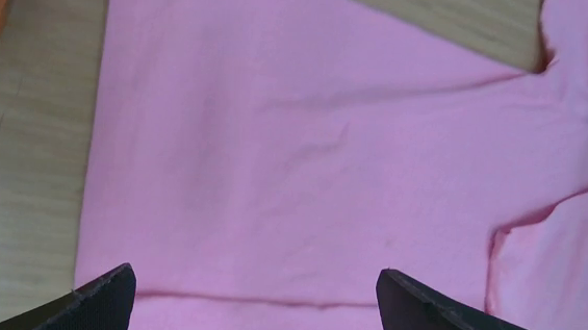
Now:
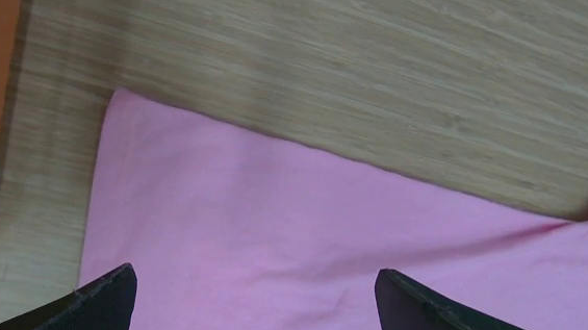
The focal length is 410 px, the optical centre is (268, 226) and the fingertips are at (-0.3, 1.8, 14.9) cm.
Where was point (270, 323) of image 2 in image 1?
[280, 154]
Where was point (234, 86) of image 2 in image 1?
out of view
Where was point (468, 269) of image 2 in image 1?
[448, 110]
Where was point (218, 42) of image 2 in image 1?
out of view
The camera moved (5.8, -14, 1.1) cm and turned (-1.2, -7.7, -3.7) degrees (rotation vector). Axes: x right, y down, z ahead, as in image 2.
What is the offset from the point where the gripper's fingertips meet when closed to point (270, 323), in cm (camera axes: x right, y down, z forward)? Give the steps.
Same point in image 1: (280, 154)
Lens distortion: small
Corrected for the turn = (280, 154) rotated by (1.2, 7.7, 3.7) degrees = (341, 147)
Shift in y = 147 - 323 = -176 px
Pixels from centre = 147 - 226 = -79 px
Depth = (focal length · move down - pixels from centre · move ahead) / shift = (410 · (-14) - (-79) · 1.1) / (-176) = (-5740 - (-86.9)) / (-176) = -5653.1 / (-176) = 32.1 cm
Right of the camera = (x - centre x) · depth / focal length = (270 - 268) · 32.1 / 410 = 0.2 cm
Down from the camera = (y - centre y) · depth / focal length = (323 - 226) · 32.1 / 410 = 7.6 cm
From the fingertips = (right, down, depth) - fingertips = (0.2, 7.6, 32.1) - (-0.3, 1.8, 14.9) = (0.5, 5.8, 17.2) cm
If I closed now, would that point be between the fingertips? no
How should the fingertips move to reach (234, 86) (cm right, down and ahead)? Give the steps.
Same point in image 1: out of view, so can't triangulate
Depth ≈ 28.9 cm
Right of the camera = (x - centre x) · depth / focal length = (234 - 268) · 28.9 / 410 = -2.4 cm
Down from the camera = (y - centre y) · depth / focal length = (86 - 226) · 28.9 / 410 = -9.9 cm
From the fingertips = (right, down, depth) - fingertips = (-2.4, -9.9, 28.9) - (-0.3, 1.8, 14.9) = (-2.1, -11.7, 14.0) cm
If I closed now, would that point be between the fingertips? no
